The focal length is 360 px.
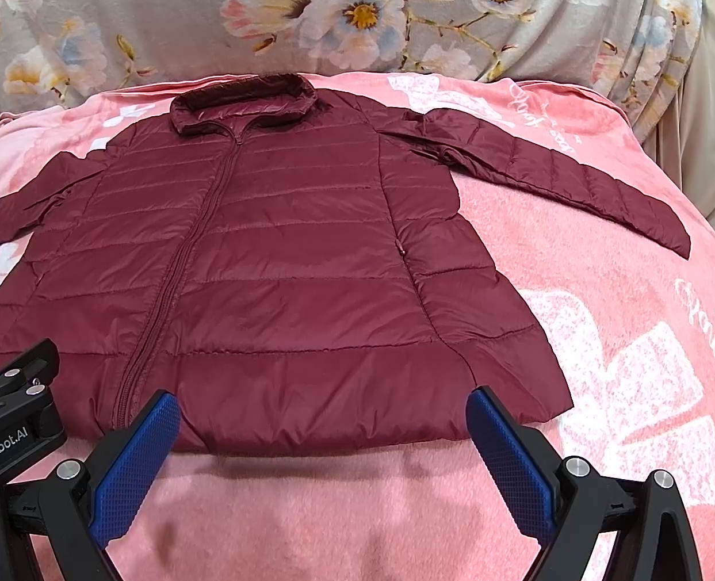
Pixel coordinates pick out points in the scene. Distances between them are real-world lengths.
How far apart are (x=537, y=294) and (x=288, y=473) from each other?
231 mm

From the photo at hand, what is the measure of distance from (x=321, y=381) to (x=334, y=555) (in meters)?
0.093

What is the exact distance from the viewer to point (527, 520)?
6.4 cm

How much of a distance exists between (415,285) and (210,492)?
19.0cm

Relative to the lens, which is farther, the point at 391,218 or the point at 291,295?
the point at 391,218

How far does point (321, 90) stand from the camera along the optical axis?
0.504m

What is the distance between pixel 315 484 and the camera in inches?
6.58

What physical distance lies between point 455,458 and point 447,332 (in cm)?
7.8

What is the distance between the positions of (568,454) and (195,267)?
0.957 feet

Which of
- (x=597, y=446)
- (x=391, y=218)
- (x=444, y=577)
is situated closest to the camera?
(x=444, y=577)

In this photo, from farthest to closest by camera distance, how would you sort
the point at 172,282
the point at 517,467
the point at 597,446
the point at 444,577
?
the point at 172,282 → the point at 597,446 → the point at 444,577 → the point at 517,467

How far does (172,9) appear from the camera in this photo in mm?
432

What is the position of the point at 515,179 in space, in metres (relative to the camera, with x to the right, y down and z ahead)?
(0.190, -0.131, 0.381)

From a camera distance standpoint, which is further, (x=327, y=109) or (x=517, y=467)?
(x=327, y=109)

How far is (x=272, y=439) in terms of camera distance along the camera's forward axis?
16.0cm

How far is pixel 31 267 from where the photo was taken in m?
0.257

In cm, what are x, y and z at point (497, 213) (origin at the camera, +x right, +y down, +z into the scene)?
(14.7, -8.0, 34.7)

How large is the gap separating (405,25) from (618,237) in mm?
560

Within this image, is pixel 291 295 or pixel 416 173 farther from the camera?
pixel 416 173

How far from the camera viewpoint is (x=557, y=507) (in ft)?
0.192

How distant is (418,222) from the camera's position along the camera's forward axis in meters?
0.299

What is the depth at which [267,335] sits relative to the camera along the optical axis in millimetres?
201

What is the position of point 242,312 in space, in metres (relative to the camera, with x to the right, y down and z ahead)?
(-0.071, 0.014, 0.213)
